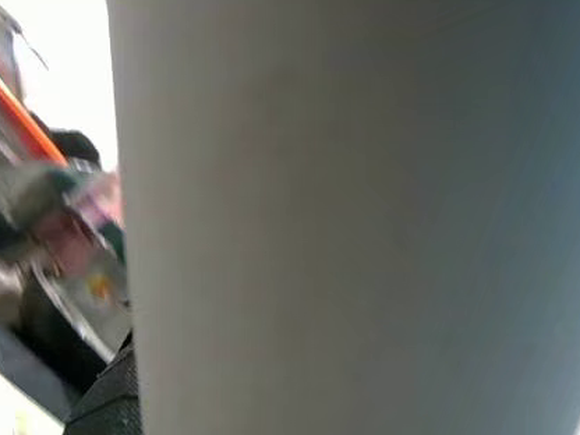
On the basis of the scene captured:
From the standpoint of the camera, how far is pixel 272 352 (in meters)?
0.048

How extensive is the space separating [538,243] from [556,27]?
0.016 metres

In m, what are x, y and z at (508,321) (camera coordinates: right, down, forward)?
(0.018, 0.009, 0.049)

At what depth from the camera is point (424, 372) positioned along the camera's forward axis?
4.9 cm

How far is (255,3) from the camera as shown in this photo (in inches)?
1.65

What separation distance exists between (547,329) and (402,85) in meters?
0.026

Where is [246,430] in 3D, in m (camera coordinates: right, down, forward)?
(-0.004, 0.020, 0.052)

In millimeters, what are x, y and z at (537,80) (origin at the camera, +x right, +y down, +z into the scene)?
(17, -10, 43)

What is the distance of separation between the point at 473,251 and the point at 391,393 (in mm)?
14

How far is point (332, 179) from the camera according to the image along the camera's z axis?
43mm

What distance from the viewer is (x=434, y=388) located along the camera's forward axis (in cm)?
5.0

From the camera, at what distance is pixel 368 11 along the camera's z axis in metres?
0.041

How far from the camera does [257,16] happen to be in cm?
4.2

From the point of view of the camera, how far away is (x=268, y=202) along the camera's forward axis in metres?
0.045

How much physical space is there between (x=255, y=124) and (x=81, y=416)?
0.170ft

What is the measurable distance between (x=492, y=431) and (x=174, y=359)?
3.0 cm

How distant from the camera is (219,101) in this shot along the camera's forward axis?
0.145 ft
